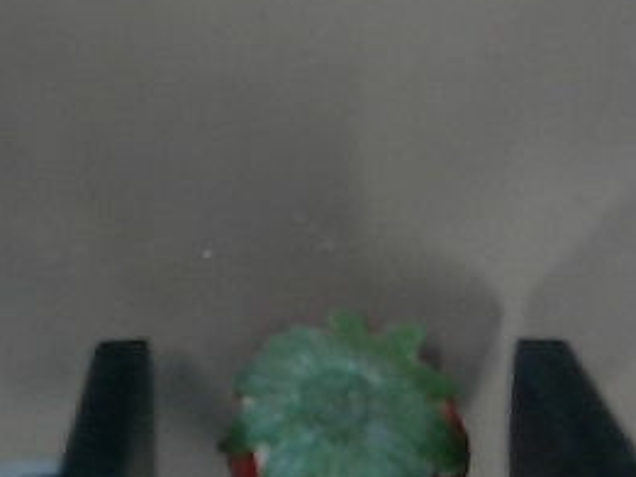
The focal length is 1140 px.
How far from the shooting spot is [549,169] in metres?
0.14

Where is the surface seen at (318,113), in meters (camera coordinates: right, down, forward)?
(0.000, -0.015, 0.140)

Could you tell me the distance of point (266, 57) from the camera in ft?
0.45

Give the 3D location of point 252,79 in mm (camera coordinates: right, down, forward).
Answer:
(-8, -19, 138)

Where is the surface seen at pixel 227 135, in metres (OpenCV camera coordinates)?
(-0.011, -0.013, 0.142)

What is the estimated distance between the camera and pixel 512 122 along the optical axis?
0.463 feet

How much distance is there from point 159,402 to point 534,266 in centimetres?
5.6

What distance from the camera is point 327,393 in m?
0.14

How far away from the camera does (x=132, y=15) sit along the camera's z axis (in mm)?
133

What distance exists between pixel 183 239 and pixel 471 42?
4.5cm

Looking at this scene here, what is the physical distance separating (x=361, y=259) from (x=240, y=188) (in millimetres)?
19

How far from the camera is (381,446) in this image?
0.14m

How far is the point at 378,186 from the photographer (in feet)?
0.48

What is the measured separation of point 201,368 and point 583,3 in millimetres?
71

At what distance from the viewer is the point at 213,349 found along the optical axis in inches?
6.26

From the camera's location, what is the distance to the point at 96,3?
132mm

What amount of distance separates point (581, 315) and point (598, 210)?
1.6 centimetres
